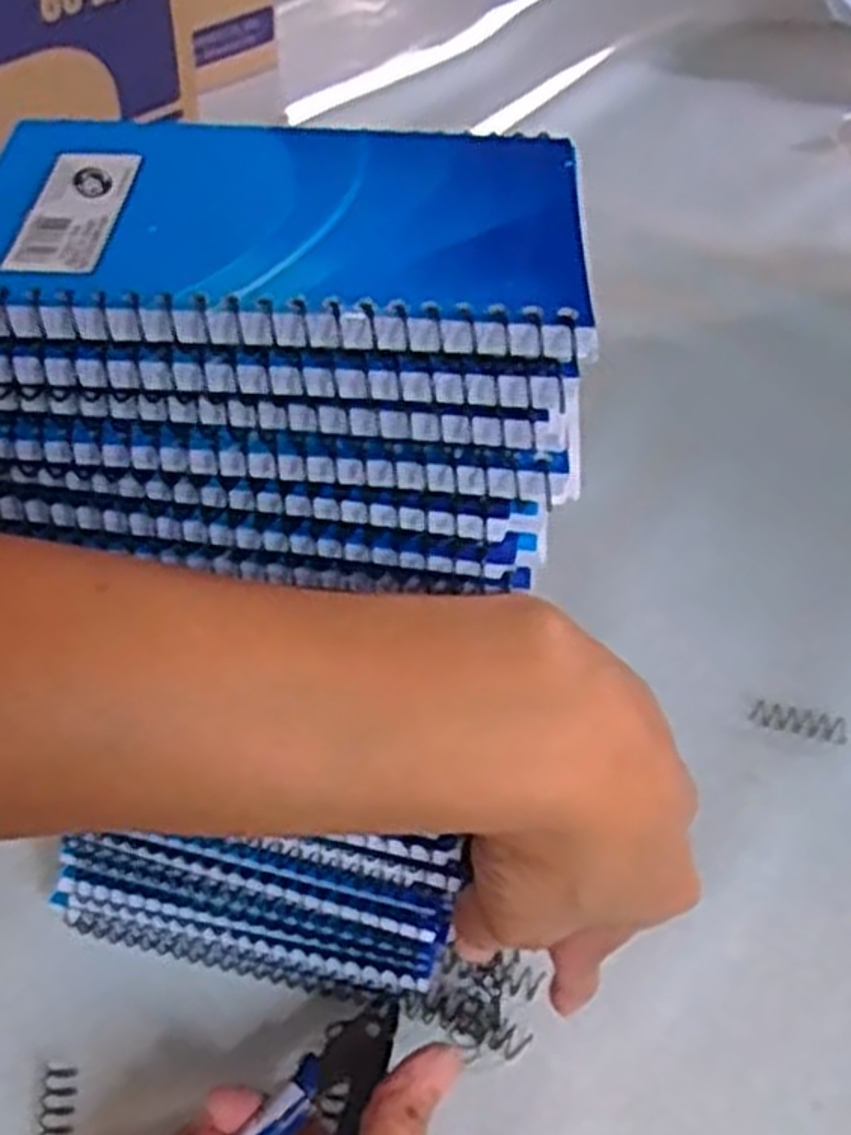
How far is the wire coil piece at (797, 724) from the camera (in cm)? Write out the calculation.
Endpoints: (747, 711), (847, 732)
Physical span ≈ 4.4 cm
Span in the image = √((847 − 747)² + (732 − 711)²) = 102 px
Focal length ≈ 1130 px
Distance from the camera = focal length × physical span / span in the image = 1130 × 4.4 / 102 = 48.7 cm
